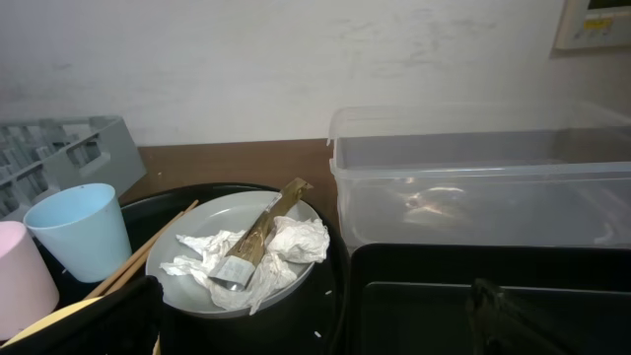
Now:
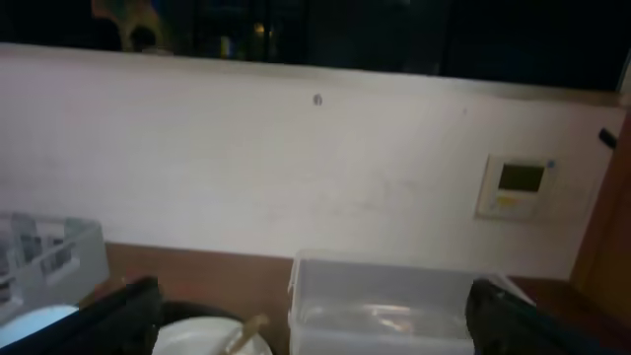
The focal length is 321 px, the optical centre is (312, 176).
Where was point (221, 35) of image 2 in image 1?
out of view
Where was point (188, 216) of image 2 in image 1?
[214, 105]
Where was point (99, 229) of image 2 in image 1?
[122, 123]
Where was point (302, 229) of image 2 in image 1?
[338, 101]
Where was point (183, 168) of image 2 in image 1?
[197, 49]
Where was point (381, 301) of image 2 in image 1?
[437, 162]
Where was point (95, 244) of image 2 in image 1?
[121, 136]
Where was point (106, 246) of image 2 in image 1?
[140, 149]
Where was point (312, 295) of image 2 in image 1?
[357, 164]
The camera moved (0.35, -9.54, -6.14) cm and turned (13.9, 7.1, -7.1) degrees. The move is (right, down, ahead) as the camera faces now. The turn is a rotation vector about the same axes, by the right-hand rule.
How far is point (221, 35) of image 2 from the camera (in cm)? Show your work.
Same point in image 1: out of view, so can't triangulate
Depth ≈ 57.0 cm
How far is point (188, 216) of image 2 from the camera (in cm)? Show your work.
Same point in image 1: (214, 105)
Lens distortion: small
Corrected for the turn = (214, 105) rotated by (-13.9, -7.1, 7.1) degrees = (177, 168)
Parallax in y = 168 − 216 = -48 px
Pixels from centre = 168 − 176 = -8 px
Depth = (focal length × move down − pixels from centre × move ahead) ÷ parallax = (321 × (-9.54) − (-8) × (-6.14)) ÷ (-48) = (-3062.34 − 49.12) ÷ (-48) = -3111.46 ÷ (-48) = 64.8 cm
